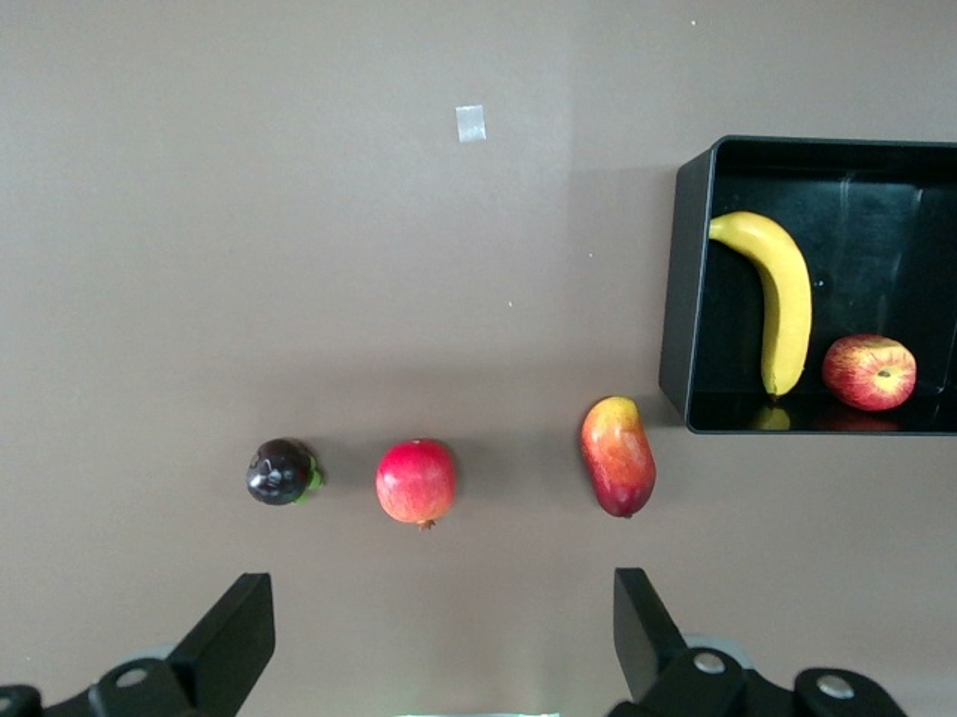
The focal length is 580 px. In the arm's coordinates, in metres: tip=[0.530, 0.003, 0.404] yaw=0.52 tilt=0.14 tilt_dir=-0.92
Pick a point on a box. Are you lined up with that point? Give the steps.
Box: pixel (682, 299)
Where the gripper would land: (463, 332)
Error right in the image: about 0.195 m
Error up in the image: about 0.033 m
Image right, in the arm's axes = (cos(yaw), sin(yaw)) = (cos(0.52), sin(0.52)) = (0.868, 0.497)
Image up, in the arm's axes = (-sin(yaw), cos(yaw)) = (-0.497, 0.868)
Move = error right * image right + error up * image up = 0.195 * (0.868, 0.497) + 0.033 * (-0.497, 0.868) = (0.153, 0.126) m
Target = tip + move = (0.530, 0.003) + (0.153, 0.126) = (0.683, 0.129) m
Distance to move = sqrt(0.153^2 + 0.126^2) = 0.198 m
Lined up (within 0.02 m)? 0.198 >= 0.02, so no
